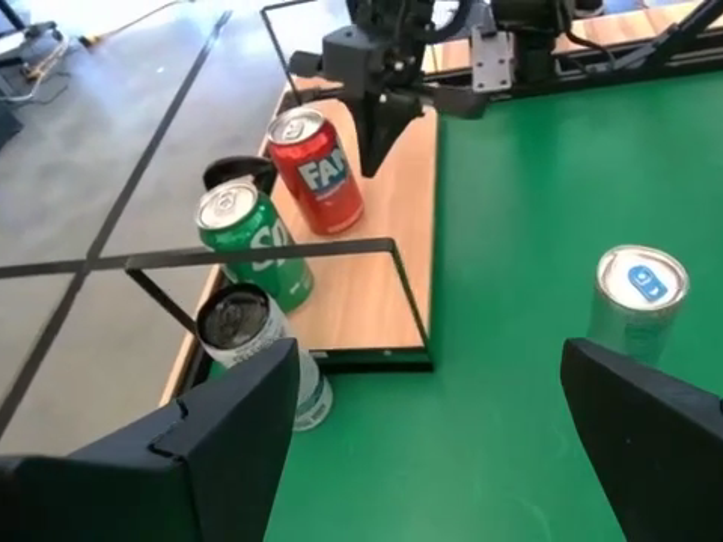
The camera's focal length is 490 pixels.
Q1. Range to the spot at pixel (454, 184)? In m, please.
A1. 0.587 m, roughly.

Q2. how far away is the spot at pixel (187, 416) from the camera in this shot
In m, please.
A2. That's 0.071 m.

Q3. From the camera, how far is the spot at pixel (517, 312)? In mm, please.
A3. About 459 mm.

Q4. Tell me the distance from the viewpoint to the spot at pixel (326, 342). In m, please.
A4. 0.441 m, roughly.

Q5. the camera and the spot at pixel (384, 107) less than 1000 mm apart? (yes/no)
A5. Yes.

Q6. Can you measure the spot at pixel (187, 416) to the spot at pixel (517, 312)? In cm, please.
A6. Best guess: 42.6 cm.

